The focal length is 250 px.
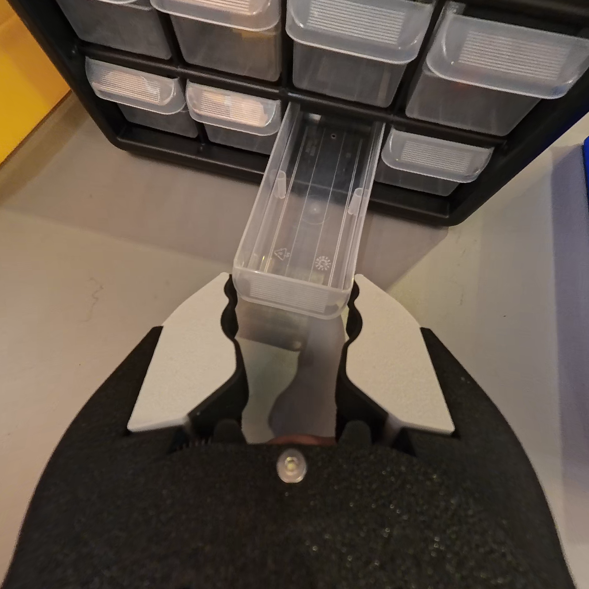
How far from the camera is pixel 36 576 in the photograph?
0.04 m

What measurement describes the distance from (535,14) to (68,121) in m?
0.30

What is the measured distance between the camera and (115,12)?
118 mm

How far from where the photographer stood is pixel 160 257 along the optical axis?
0.557ft

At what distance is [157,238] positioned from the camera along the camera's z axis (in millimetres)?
175

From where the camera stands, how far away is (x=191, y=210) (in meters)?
0.18

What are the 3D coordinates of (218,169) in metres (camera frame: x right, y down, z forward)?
(-0.056, -0.092, 0.182)

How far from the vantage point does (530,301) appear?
0.559ft

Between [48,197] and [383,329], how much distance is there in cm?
24.6

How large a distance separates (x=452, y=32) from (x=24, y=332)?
0.26 m

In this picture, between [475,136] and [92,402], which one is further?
[475,136]

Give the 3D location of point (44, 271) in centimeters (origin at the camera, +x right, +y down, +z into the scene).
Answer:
(-16.4, -1.5, 16.2)

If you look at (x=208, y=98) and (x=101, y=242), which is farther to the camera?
(x=101, y=242)

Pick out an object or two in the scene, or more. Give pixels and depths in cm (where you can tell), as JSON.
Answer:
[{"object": "clear plastic drawer", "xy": [306, 223]}, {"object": "white tabletop", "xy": [95, 261], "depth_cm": 16.7}, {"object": "yellow bin", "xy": [22, 82], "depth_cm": 18.3}]

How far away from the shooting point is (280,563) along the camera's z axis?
38 mm

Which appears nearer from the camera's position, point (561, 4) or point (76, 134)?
point (561, 4)

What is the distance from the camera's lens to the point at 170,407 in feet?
0.21

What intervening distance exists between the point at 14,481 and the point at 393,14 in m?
0.27
